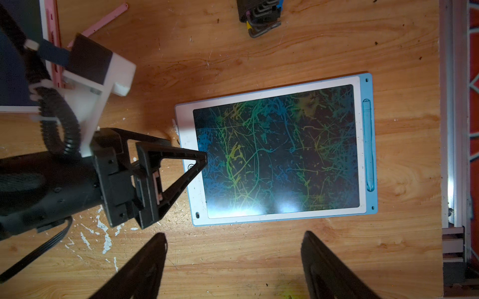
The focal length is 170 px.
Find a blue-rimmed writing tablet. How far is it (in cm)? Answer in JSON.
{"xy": [274, 150], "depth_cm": 25.3}
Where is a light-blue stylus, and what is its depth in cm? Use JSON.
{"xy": [368, 145], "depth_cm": 23.9}
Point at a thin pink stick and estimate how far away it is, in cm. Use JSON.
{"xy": [104, 22], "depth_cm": 26.1}
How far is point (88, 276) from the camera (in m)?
0.32
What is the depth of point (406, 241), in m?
0.25
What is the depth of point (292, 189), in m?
0.26
